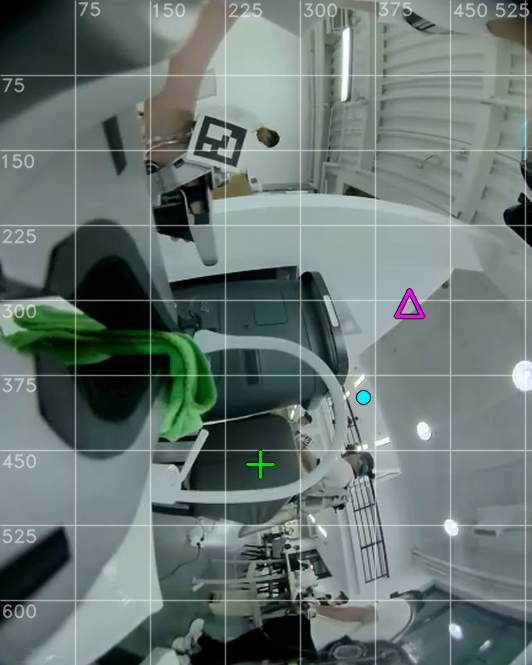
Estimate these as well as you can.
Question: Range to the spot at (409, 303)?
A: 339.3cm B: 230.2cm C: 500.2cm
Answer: B: 230.2cm

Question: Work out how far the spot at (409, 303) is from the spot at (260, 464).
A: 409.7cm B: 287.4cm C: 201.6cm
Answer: B: 287.4cm

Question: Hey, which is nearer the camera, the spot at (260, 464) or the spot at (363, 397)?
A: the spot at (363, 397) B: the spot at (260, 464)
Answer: B: the spot at (260, 464)

